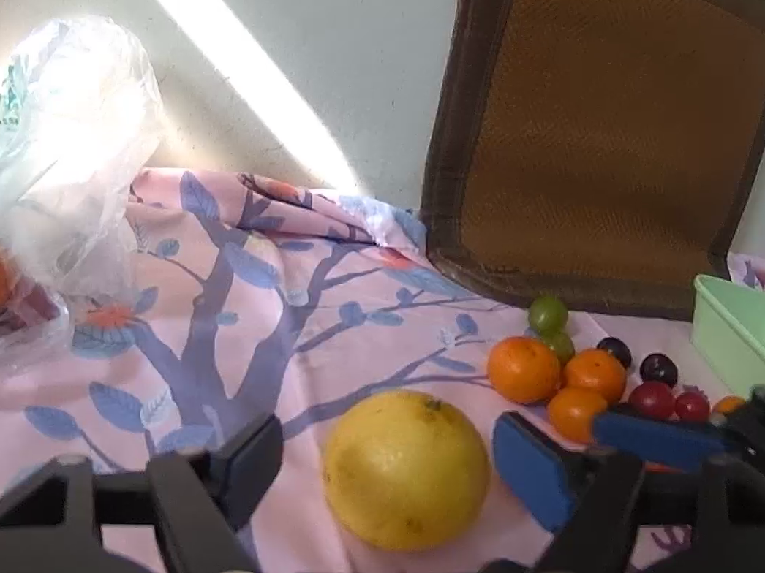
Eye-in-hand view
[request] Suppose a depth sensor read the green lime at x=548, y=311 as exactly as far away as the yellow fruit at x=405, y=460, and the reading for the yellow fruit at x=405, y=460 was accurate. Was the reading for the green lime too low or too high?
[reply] too low
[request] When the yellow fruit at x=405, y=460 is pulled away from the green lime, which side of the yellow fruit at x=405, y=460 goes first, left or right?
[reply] left
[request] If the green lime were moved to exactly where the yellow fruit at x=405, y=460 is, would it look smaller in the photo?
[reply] no
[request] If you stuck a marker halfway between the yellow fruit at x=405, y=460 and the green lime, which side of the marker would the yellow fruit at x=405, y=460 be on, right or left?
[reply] left
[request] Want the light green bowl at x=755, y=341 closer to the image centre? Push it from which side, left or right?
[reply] right
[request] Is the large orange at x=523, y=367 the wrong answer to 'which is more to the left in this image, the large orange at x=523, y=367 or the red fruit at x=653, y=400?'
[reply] no
